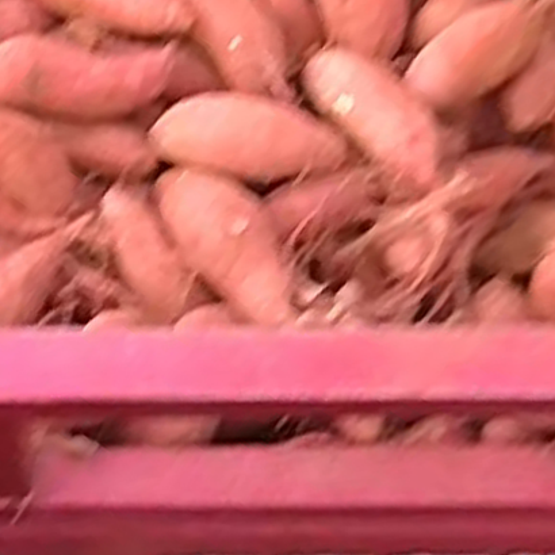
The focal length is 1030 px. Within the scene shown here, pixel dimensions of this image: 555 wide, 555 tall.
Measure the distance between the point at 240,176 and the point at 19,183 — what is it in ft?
0.47

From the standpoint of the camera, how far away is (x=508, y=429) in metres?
0.68

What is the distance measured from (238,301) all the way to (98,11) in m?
0.22

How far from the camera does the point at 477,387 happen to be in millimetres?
525

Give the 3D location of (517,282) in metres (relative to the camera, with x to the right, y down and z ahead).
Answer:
(0.159, 0.002, 0.728)

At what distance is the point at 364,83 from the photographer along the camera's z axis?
703 mm

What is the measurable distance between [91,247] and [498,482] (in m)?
0.29

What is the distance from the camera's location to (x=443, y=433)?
68.9cm

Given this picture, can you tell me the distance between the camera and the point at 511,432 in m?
0.68

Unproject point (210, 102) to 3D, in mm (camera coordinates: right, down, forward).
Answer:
(-45, -118, 692)

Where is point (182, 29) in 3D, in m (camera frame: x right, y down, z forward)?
(-0.065, -0.171, 0.699)

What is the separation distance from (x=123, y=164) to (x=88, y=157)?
0.080ft

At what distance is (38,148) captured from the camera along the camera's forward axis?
2.117ft

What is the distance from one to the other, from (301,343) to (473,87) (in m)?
0.28

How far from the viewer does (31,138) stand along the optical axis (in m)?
0.64

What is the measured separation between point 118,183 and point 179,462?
0.18 metres

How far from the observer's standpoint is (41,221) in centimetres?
67.2

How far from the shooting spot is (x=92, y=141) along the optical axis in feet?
2.23
